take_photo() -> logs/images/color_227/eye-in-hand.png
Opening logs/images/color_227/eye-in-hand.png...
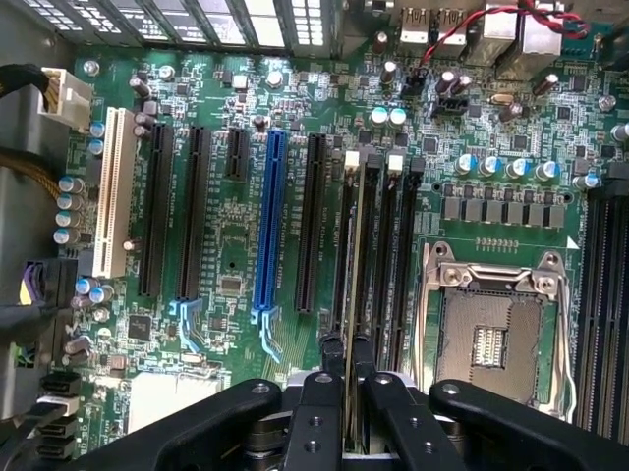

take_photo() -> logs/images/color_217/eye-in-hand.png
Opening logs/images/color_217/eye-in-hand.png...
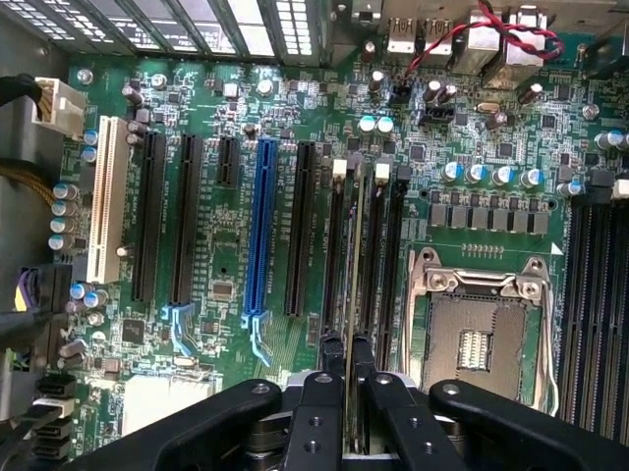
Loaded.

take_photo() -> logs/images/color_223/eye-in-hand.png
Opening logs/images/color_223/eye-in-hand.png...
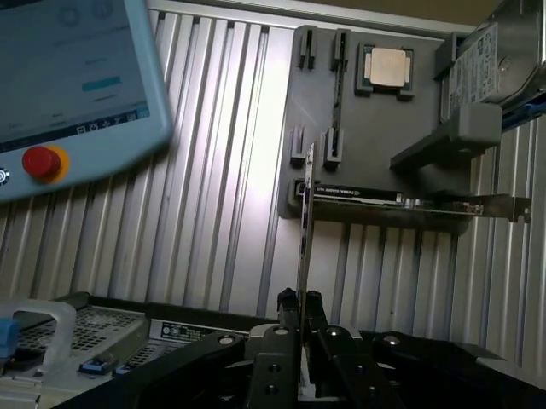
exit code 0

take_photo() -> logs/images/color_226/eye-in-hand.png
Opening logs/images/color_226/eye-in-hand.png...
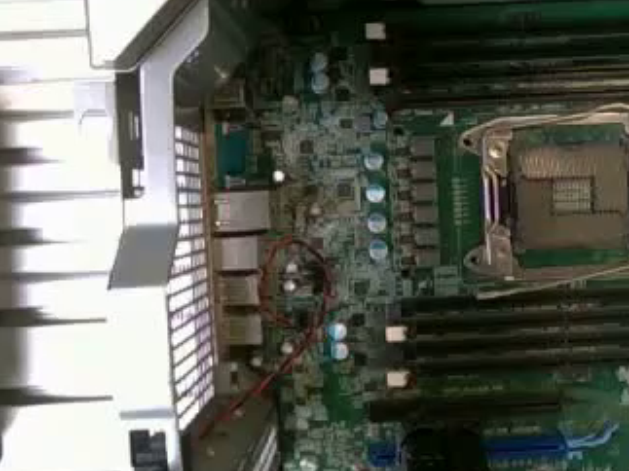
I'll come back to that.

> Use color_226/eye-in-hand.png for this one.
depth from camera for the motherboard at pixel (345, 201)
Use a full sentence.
The estimated depth of the motherboard at pixel (345, 201) from the camera is 358 mm.
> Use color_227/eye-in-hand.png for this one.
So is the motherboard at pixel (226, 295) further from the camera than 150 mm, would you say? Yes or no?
Yes.
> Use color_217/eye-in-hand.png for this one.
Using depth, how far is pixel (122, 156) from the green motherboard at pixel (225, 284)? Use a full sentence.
A string stretched from pixel (122, 156) to the green motherboard at pixel (225, 284) would measure 86 mm.
